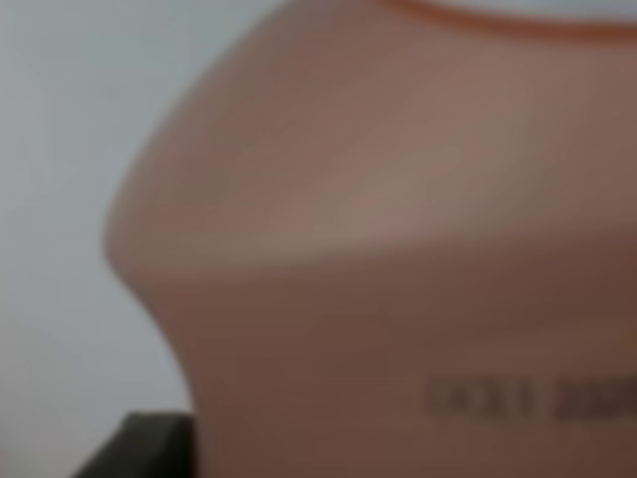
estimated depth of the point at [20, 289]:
28.4 cm
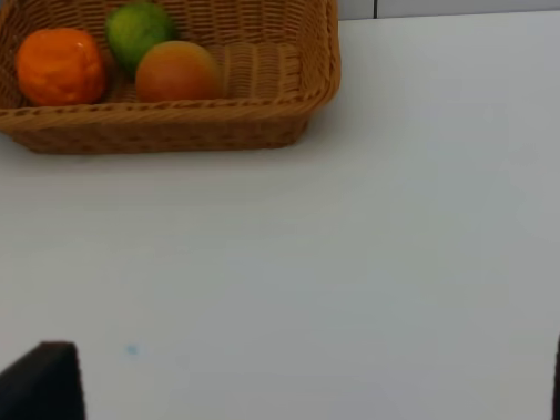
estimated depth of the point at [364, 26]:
65.9 cm
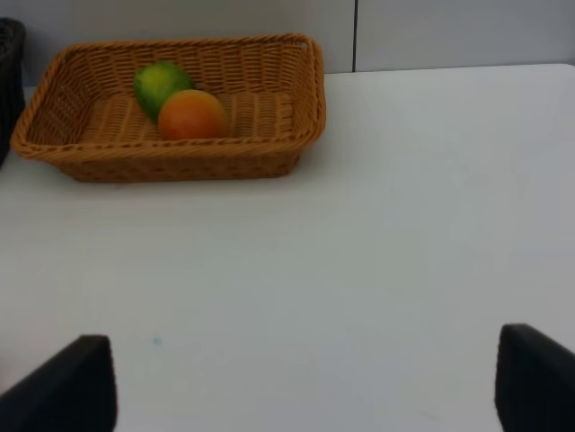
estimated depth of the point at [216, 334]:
43.2 cm
